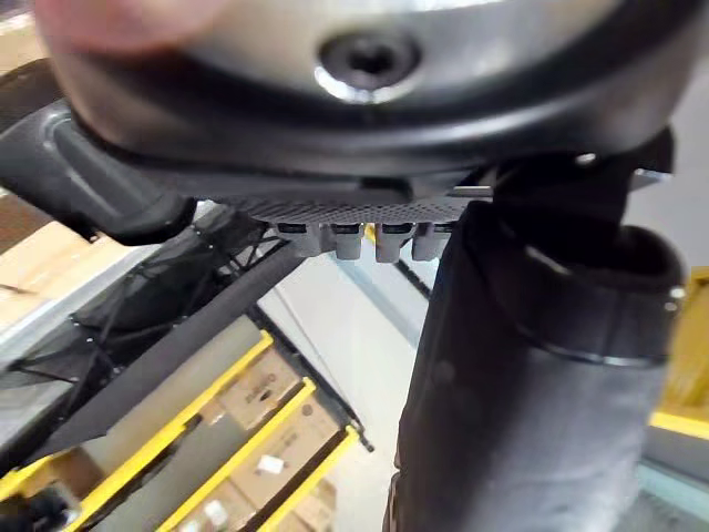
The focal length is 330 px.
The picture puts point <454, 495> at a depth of 0.064 m.
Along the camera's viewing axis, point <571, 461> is 0.053 m out.
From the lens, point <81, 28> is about 0.038 m away.
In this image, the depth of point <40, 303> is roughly 0.443 m.
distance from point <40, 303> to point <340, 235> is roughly 0.540 m
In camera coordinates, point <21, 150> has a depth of 0.276 m.
